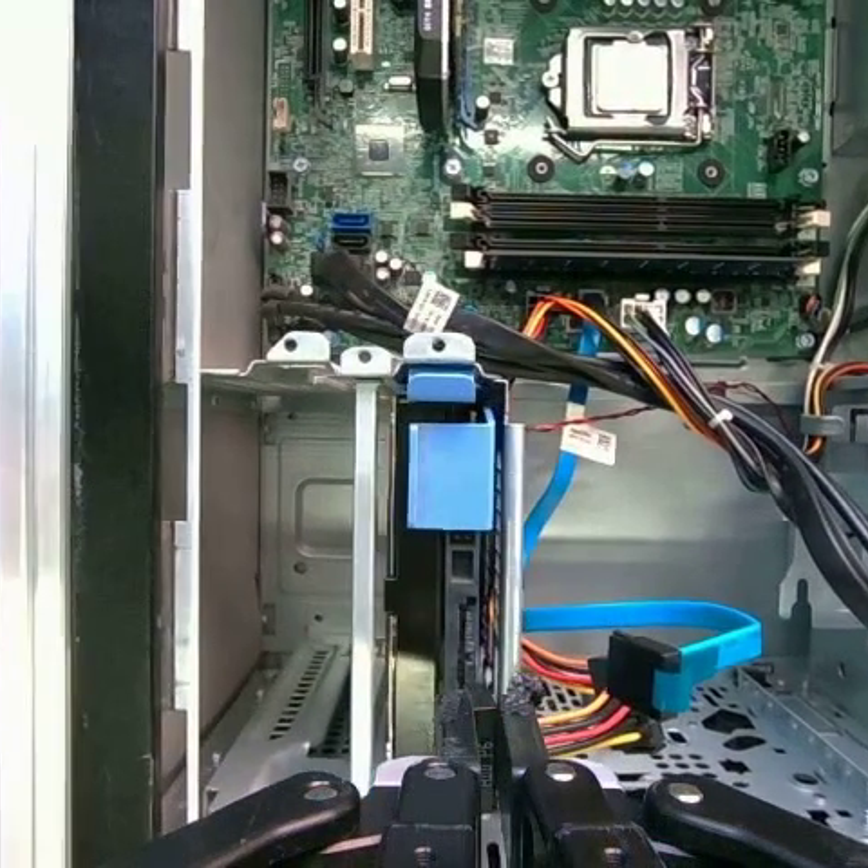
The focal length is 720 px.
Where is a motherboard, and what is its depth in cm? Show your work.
Pixel: (617, 154)
Opposite edges: (270, 179), (821, 179)
Size in the image = 821 − 270 = 551 px
True size ≈ 24.0 cm
Depth = focal length × true size / size in the image = 720 × 24.0 / 551 = 31.4 cm
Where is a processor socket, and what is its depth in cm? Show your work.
Pixel: (626, 89)
Opposite edges: (547, 92), (711, 89)
Size in the image = √((711 − 547)² + (92 − 89)²) = 164 px
True size ≈ 7.2 cm
Depth = focal length × true size / size in the image = 720 × 7.2 / 164 = 31.6 cm
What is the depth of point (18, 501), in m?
0.335
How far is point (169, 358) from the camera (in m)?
0.163
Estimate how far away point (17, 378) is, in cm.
33.3
